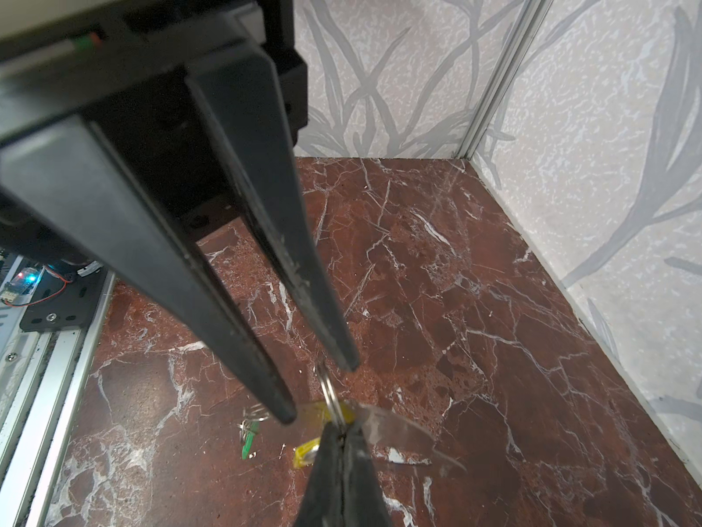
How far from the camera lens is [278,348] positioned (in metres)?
0.384

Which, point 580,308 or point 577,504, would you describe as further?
point 580,308

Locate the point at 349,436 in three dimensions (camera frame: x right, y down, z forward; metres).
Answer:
(-0.001, 0.045, 0.082)

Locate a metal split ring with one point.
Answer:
[331,392]

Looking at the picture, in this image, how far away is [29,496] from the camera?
25.9 centimetres

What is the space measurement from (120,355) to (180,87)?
39.0 cm

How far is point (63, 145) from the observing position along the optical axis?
56 millimetres

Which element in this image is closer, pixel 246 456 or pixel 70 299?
pixel 246 456

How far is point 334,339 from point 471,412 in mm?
379

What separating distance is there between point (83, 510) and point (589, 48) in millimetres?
879

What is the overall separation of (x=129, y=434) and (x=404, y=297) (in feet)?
1.238

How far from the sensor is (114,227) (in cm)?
5.9

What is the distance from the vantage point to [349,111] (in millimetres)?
664

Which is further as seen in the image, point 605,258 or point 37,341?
point 605,258

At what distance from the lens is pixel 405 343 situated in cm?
42.2

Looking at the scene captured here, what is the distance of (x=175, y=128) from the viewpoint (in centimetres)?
7.7

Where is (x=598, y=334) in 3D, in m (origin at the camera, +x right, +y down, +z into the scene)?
(0.416, 0.112, 0.518)

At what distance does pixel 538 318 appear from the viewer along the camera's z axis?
49.3cm
